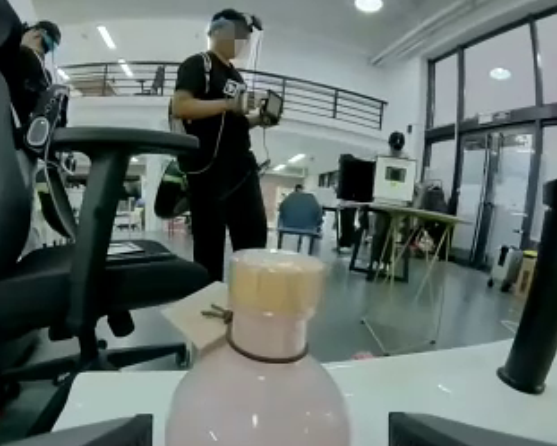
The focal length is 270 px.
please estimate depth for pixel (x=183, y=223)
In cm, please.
492.5

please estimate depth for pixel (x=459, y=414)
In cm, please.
13.4

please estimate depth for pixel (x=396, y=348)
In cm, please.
120.5

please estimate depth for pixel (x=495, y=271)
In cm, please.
293.5

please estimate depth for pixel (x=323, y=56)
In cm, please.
571.3

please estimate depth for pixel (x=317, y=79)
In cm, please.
574.6

